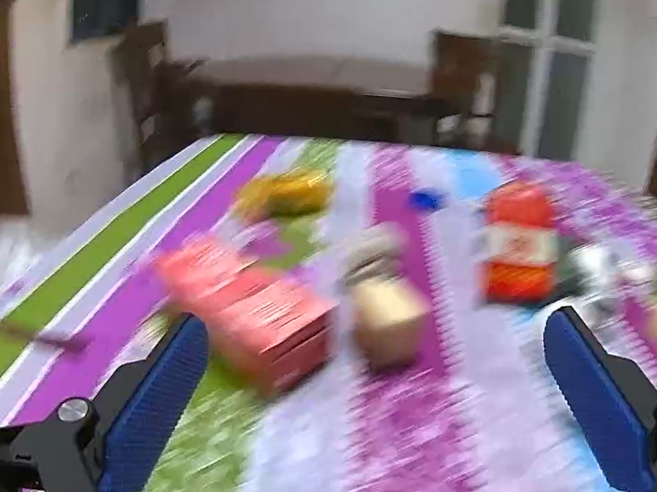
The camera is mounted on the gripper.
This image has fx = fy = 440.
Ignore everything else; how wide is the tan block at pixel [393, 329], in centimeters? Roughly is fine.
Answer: 4 cm
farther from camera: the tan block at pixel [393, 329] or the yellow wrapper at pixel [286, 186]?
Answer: The yellow wrapper
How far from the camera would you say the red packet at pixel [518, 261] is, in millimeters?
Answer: 338 mm
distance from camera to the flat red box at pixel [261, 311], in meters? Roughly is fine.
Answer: 0.25 m
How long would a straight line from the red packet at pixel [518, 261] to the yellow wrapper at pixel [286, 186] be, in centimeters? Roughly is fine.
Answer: 25 cm
